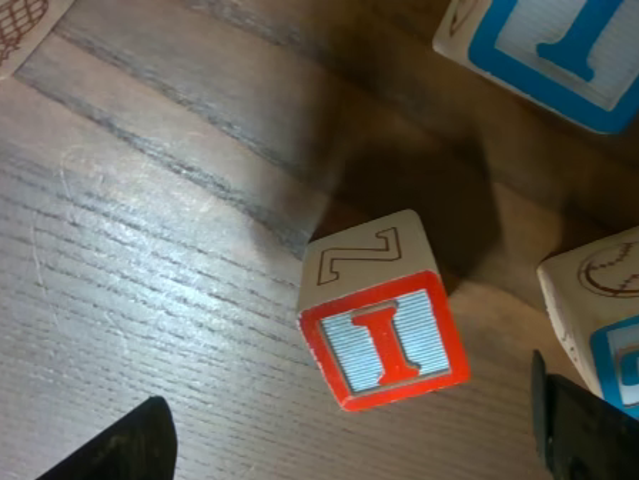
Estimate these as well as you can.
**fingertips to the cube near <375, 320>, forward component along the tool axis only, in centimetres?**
0.8

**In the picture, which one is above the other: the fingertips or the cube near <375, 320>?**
The cube near <375, 320>

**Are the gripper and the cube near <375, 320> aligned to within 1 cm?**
No

